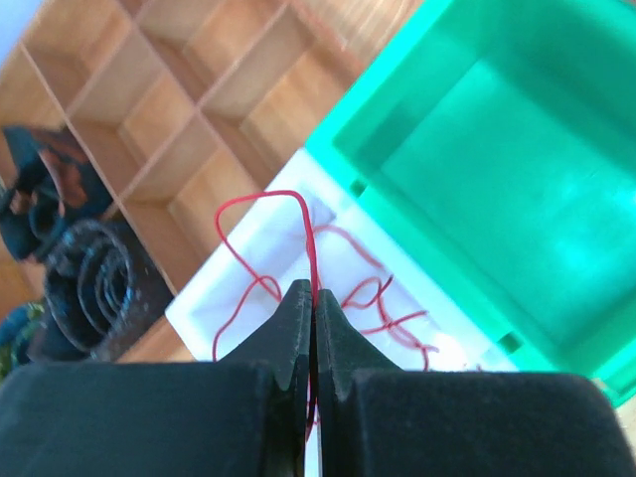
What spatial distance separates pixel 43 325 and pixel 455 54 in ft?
0.992

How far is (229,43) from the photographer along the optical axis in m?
0.310

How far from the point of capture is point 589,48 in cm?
18.2

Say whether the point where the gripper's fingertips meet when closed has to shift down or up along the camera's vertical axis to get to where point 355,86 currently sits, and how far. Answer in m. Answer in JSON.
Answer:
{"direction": "up", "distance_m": 0.088}

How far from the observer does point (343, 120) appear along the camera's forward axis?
0.194 m

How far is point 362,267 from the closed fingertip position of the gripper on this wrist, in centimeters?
12.5

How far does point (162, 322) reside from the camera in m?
0.271

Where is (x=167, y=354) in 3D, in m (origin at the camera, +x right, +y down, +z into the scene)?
(-0.114, 0.088, 0.323)

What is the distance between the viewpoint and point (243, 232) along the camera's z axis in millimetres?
217

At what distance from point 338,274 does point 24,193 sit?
23.8 cm

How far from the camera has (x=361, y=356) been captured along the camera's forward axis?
0.087m

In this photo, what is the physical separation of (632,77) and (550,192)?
0.068 meters

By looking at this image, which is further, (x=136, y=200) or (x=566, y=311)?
(x=136, y=200)

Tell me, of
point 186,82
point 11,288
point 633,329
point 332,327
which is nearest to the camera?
point 332,327

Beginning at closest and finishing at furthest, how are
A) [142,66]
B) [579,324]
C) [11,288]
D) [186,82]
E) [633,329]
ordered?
[633,329], [579,324], [186,82], [142,66], [11,288]

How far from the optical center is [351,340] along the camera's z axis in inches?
3.79

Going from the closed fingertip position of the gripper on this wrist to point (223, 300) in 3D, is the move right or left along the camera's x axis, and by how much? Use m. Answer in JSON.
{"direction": "left", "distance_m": 0.054}

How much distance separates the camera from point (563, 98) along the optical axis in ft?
0.742

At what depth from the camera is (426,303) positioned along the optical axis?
0.178 metres

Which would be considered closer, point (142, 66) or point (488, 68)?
point (488, 68)

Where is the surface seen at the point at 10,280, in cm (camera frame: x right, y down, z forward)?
(-26.6, 3.7, 36.6)

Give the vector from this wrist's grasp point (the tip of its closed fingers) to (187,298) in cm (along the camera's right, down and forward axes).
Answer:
(-6.9, 1.2, 8.1)

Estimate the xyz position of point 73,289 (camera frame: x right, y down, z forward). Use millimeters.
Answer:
(-172, 36, 298)

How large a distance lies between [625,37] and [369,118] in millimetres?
103

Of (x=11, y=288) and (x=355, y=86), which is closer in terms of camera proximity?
(x=355, y=86)

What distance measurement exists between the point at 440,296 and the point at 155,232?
20.2cm

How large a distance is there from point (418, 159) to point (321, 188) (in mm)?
84
